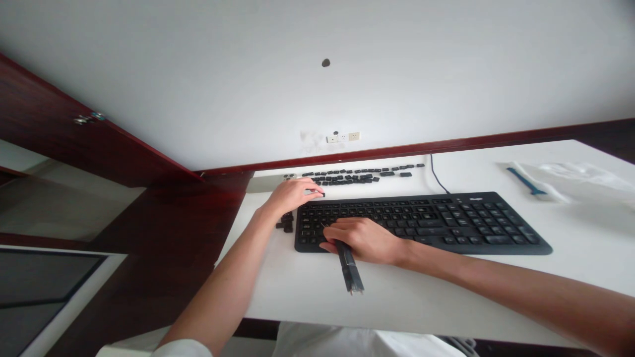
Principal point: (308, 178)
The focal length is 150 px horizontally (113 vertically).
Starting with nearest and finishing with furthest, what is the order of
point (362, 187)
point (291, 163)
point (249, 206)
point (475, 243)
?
point (475, 243), point (362, 187), point (249, 206), point (291, 163)

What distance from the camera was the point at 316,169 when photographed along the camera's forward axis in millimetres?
493

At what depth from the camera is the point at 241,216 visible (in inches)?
16.88

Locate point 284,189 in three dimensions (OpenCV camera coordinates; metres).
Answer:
(-0.053, 0.033, 0.333)

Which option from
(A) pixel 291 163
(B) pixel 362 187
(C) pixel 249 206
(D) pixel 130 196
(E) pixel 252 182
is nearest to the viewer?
(B) pixel 362 187

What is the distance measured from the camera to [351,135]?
1249mm

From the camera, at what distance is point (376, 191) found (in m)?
0.377

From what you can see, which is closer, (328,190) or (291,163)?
(328,190)

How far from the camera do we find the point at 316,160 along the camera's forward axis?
1617 millimetres

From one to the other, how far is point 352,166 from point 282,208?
10.79 inches

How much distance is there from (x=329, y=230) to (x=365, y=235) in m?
0.062

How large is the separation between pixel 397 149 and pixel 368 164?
1.053 meters

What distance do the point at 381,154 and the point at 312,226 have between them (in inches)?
51.95

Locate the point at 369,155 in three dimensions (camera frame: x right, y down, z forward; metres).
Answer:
(0.566, -0.277, 1.442)

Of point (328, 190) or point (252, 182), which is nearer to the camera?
point (328, 190)

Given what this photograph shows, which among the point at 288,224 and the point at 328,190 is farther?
the point at 328,190

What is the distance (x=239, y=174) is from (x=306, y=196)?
4.916ft

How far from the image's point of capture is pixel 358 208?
356 mm

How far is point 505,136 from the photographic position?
3.950 ft

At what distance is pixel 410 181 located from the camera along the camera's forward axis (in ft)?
1.285

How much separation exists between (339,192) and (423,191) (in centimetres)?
19.2

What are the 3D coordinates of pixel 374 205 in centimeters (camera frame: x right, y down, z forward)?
(14.9, 8.4, 35.4)

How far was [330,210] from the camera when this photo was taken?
367 mm
